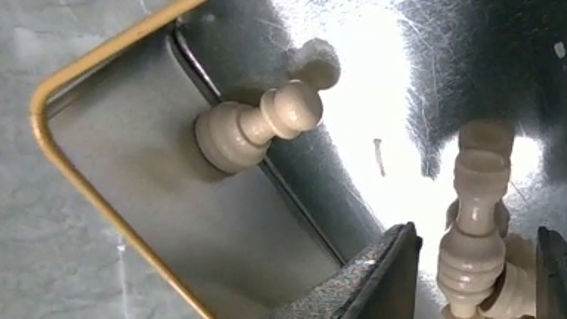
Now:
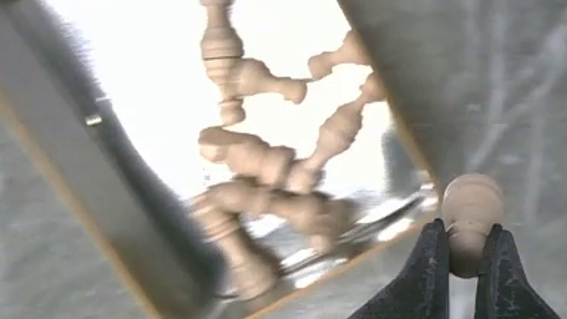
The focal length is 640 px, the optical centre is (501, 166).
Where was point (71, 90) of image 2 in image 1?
[332, 252]
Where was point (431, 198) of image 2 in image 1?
out of view
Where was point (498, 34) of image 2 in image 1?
out of view
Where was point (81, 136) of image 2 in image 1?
hidden
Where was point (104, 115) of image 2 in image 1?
hidden
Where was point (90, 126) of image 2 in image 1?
hidden
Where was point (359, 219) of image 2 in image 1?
out of view
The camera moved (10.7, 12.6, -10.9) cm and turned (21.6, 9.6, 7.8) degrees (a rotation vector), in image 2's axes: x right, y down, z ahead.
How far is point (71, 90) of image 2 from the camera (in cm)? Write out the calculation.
In image 1: (332, 252)
Lens distortion: too large to triangulate
Estimated depth ≈ 25.6 cm
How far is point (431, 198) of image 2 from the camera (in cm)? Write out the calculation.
In image 1: out of view, so can't triangulate
Estimated depth ≈ 28.6 cm
